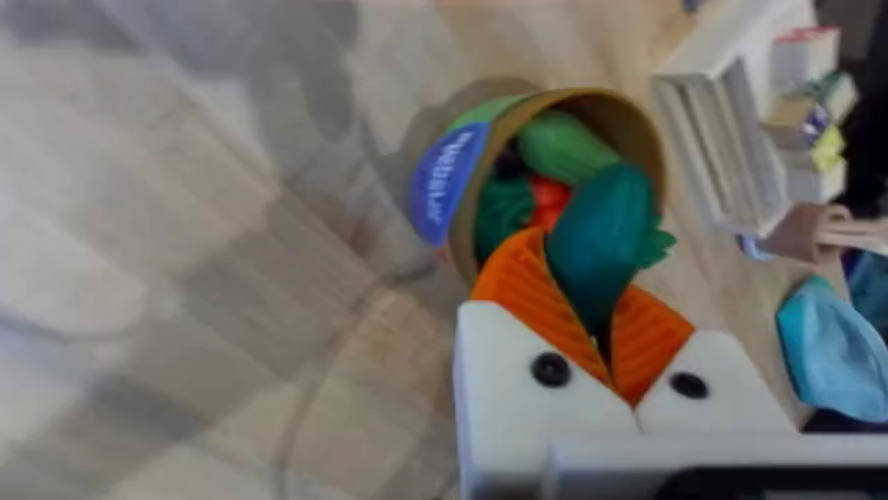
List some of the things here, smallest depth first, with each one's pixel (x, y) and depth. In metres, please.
- light green toy vegetable: [555, 145], 0.276 m
- white shelf: [713, 93], 0.385 m
- light blue fabric bag: [835, 360], 0.593 m

